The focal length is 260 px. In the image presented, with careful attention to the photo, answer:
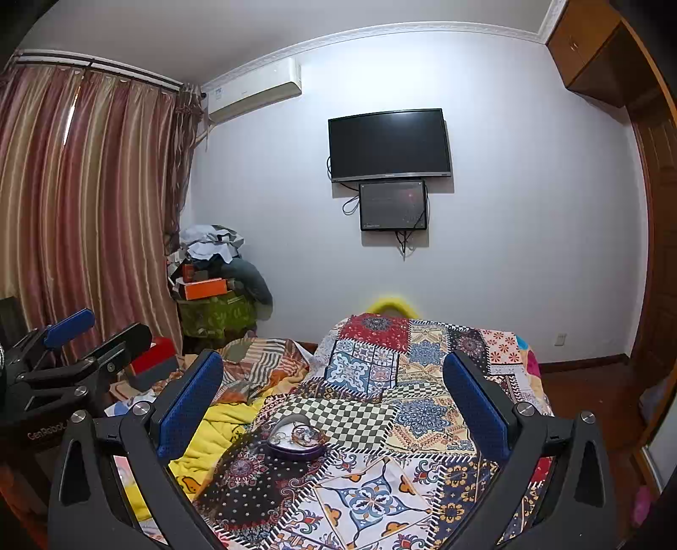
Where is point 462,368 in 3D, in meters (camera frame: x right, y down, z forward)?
(0.057, 0.038, 0.098)

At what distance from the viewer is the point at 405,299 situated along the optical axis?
5.176ft

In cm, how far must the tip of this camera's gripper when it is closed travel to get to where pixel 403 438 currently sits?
38.7

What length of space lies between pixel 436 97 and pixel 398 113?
0.987ft

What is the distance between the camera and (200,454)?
426 mm

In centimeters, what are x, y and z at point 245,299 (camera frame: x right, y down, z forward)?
(-60.1, 14.1, 180.2)

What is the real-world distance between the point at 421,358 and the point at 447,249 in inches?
34.45

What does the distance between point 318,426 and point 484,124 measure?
1727 mm

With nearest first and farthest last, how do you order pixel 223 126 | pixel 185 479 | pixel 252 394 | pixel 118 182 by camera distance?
1. pixel 185 479
2. pixel 252 394
3. pixel 118 182
4. pixel 223 126

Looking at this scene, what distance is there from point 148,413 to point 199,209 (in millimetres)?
2311

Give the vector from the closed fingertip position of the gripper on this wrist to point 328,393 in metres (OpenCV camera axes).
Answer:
(-0.004, 0.270, 0.529)

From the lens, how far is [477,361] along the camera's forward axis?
71.6 cm

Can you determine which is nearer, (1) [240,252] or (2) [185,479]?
(2) [185,479]

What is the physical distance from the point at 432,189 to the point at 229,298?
1.450 meters

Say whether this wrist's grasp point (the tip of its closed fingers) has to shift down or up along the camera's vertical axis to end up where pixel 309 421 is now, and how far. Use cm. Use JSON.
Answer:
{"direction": "down", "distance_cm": 23.5}

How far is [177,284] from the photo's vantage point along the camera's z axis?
1.575 meters

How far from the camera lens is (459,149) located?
1.278 m

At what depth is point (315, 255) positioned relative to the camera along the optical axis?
1724mm

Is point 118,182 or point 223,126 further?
point 223,126

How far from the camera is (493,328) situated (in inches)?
55.39

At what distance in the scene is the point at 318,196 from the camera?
1.642 m

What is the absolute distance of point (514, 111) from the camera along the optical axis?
107.7 centimetres

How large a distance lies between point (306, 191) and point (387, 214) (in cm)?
57.5

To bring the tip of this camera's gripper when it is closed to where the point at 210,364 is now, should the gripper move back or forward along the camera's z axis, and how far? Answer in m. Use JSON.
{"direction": "back", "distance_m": 0.029}

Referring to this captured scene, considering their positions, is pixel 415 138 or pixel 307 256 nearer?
pixel 415 138

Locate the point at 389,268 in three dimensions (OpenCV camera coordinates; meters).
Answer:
(0.364, -0.071, 1.575)

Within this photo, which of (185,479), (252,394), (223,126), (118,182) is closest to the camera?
(185,479)
